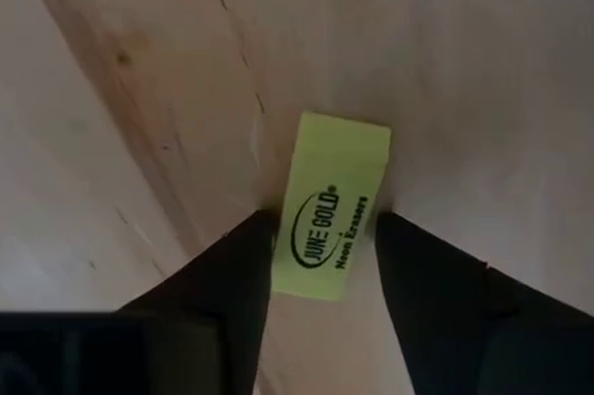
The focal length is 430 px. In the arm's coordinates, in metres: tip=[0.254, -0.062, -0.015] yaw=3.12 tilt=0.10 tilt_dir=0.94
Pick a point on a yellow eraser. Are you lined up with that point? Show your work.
Yellow eraser: pixel (334, 205)
Where the gripper would land: (333, 235)
Error right in the picture ≈ 0.000 m
Error up in the picture ≈ 0.011 m
Picture right, in the arm's axes = (cos(yaw), sin(yaw)) = (cos(3.12), sin(3.12)) = (-1.000, 0.022)
Picture up, in the arm's axes = (-sin(yaw), cos(yaw)) = (-0.022, -1.000)
Move = error right * picture right + error up * picture up = 0.000 * (-1.000, 0.022) + 0.011 * (-0.022, -1.000) = (0.000, -0.011) m
Target = tip + move = (0.254, -0.062) + (0.000, -0.011) = (0.254, -0.073) m
Distance to move = sqrt(0.000^2 + (-0.011)^2) = 0.011 m
Lined up (within 0.02 m)? 0.011 < 0.02, so yes
